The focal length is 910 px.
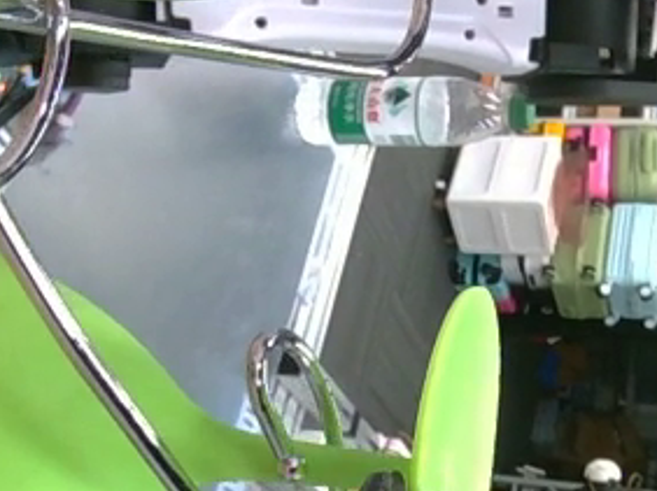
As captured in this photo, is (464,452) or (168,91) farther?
(168,91)

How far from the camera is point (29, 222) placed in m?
0.593

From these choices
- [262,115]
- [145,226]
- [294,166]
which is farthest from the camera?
[294,166]

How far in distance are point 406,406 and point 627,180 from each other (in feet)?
4.810

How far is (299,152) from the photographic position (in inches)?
36.74

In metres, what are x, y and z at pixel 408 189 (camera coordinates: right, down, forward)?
(0.317, -0.210, 3.578)

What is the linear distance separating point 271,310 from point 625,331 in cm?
367.4

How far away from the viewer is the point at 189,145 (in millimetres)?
760

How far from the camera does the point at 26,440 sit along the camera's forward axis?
6.68 inches

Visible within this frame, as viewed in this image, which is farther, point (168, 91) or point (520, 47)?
point (168, 91)

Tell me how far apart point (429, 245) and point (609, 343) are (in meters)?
1.195

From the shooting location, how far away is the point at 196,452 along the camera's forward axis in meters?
0.169

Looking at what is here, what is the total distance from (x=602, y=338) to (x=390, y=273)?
145.9 centimetres

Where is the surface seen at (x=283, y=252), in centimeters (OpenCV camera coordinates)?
(-4.3, 0.9, 90.3)

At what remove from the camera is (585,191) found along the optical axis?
408.9 cm

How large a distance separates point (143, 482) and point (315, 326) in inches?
31.23

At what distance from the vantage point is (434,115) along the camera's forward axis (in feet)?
2.850

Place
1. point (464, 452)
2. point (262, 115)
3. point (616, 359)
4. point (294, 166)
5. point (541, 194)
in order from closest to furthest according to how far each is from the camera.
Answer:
point (464, 452)
point (262, 115)
point (294, 166)
point (541, 194)
point (616, 359)

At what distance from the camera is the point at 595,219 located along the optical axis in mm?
4047

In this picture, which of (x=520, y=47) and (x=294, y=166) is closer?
(x=520, y=47)

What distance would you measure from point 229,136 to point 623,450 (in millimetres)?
4592

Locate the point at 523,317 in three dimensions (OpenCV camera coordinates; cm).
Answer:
(92.9, 34.3, 427.9)

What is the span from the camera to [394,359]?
137.43 inches
